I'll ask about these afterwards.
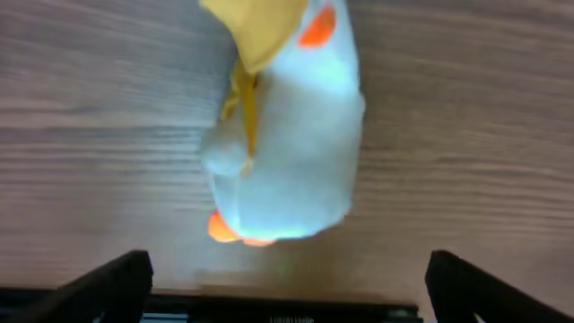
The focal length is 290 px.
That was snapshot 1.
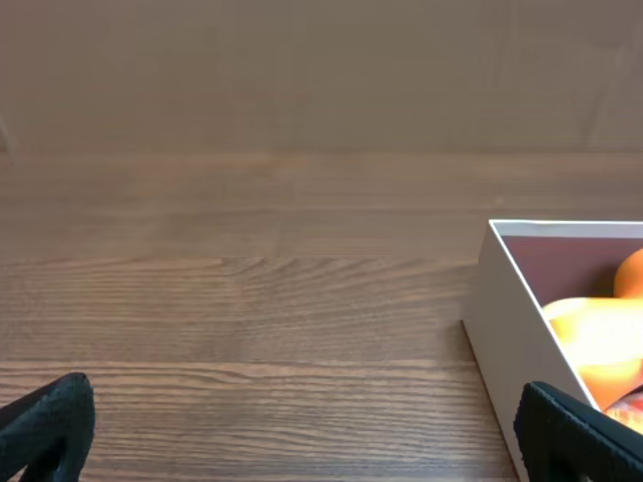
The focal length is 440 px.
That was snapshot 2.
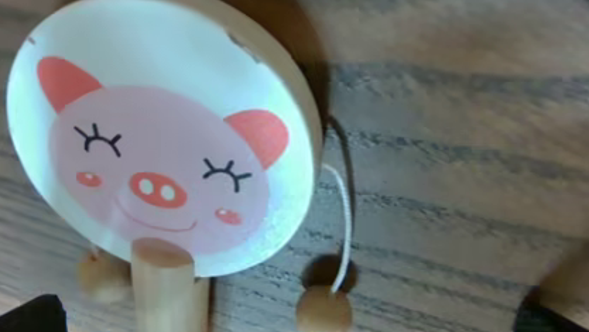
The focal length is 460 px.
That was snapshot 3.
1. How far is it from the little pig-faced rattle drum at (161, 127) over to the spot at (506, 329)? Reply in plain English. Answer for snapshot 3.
Just about 3 in.
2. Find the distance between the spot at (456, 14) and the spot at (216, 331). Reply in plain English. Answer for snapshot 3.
My estimate is 4 in.
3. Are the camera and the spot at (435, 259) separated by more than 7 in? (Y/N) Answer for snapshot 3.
N
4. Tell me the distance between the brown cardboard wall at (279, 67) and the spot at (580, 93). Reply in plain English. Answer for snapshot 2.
Around 15 in.
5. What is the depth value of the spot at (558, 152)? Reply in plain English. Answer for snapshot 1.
The camera is 8 in from the spot at (558, 152).
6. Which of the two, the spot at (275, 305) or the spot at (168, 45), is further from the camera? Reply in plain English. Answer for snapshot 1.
Looks like the spot at (275, 305).
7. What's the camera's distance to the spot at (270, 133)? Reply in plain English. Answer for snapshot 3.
The depth is 3 in.
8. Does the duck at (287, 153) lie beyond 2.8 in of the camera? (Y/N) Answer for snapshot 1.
Y
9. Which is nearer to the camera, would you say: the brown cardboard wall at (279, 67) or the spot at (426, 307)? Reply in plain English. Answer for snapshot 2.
The spot at (426, 307), it seems.
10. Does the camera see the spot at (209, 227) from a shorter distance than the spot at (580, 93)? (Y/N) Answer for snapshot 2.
Y
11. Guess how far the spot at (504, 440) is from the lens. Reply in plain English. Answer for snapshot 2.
Maybe 10 in.
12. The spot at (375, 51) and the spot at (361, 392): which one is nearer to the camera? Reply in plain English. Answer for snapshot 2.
The spot at (361, 392) is in front.
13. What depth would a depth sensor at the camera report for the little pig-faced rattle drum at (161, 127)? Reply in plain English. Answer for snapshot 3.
I'd estimate 3 in.
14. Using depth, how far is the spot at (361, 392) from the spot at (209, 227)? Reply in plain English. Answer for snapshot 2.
10 in
